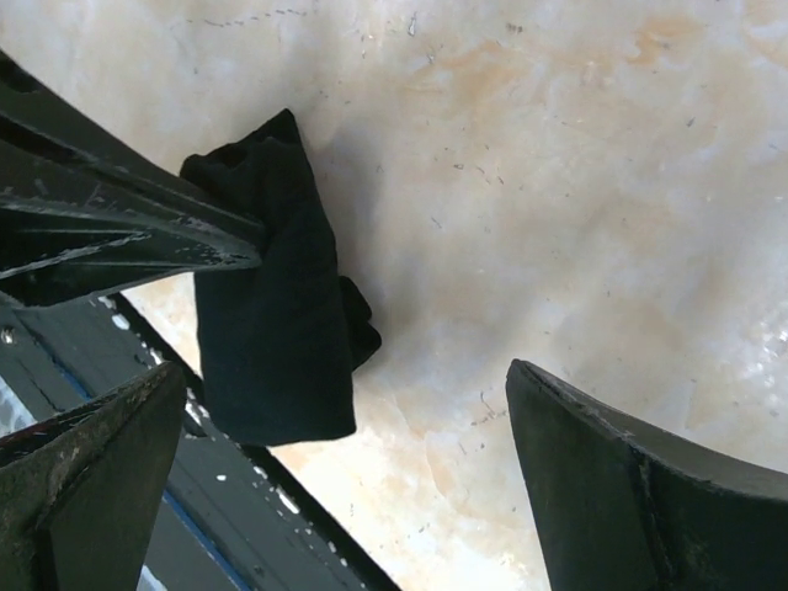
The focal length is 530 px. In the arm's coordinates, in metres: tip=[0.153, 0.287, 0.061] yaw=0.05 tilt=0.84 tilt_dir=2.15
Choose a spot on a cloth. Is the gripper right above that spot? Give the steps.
Cloth: at (286, 333)
Going straight down, the gripper lands at: (418, 335)
Error right in the image ≈ -0.027 m
Error up in the image ≈ 0.006 m
Image right, in the arm's axes = (cos(yaw), sin(yaw)) = (cos(0.05), sin(0.05)) = (0.999, 0.050)
Image up, in the arm's axes = (-sin(yaw), cos(yaw)) = (-0.050, 0.999)
Move = error right × image right + error up × image up = -0.027 × (0.999, 0.050) + 0.006 × (-0.050, 0.999) = (-0.027, 0.005) m
Goal = tip + move = (0.153, 0.287) + (-0.027, 0.005) = (0.126, 0.292) m
Distance to move = √((-0.027)² + 0.005²) = 0.027 m
Lined up (within 0.02 m)? 0.027 ≥ 0.02, so no
